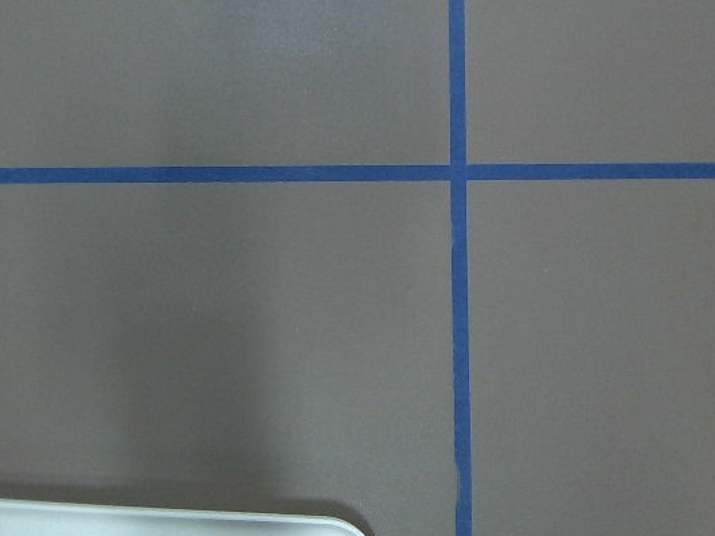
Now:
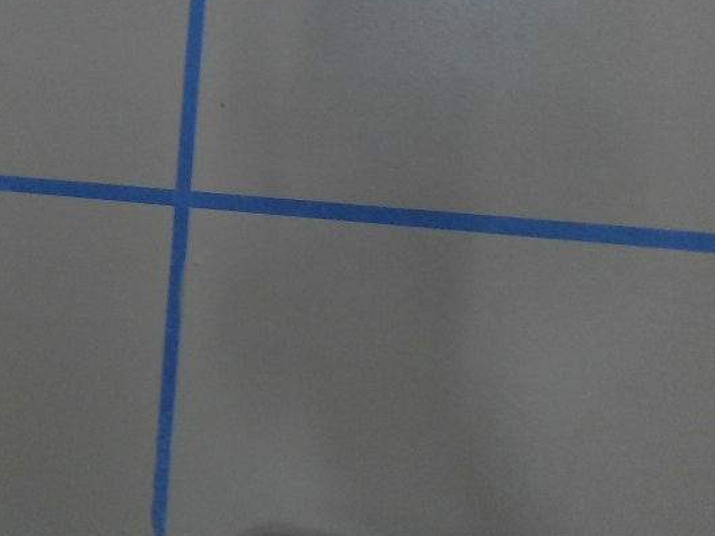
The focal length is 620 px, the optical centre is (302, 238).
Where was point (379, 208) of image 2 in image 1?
[9, 170]
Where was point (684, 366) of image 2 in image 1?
[271, 278]
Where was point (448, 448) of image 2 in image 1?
[86, 377]
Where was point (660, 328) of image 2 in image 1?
[249, 248]
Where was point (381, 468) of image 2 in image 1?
[28, 405]
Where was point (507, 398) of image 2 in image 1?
[132, 325]
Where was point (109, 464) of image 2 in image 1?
out of view
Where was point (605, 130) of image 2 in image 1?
[191, 88]
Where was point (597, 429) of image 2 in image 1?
[208, 341]
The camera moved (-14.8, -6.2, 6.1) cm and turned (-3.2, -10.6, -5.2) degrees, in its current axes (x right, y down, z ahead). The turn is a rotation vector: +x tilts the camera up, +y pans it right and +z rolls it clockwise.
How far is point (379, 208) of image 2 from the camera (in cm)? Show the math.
Match in image 1: (9, 170)
Lens distortion: small
Corrected for the turn = (9, 170) rotated by (3.2, 10.6, 5.2) degrees = (146, 120)
Disparity in x = 146 - 379 = -233 px
Pixels from centre = 146 - 302 = -156 px
Depth = (focal length * move right - pixels from centre * move ahead) / disparity = (620 * (-14.8) - (-156) * 6.1) / (-233) = (-9176 - (-951.6)) / (-233) = -8224.4 / (-233) = 35.3 cm
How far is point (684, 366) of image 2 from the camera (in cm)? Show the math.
Match in image 1: (271, 278)
Lens distortion: small
Corrected for the turn = (271, 278) rotated by (3.2, 10.6, 5.2) degrees = (384, 246)
Disparity in x = 384 - 684 = -300 px
Pixels from centre = 384 - 302 = 82 px
Depth = (focal length * move right - pixels from centre * move ahead) / disparity = (620 * (-14.8) - 82 * 6.1) / (-300) = (-9176 - 500.2) / (-300) = -9676.2 / (-300) = 32.3 cm
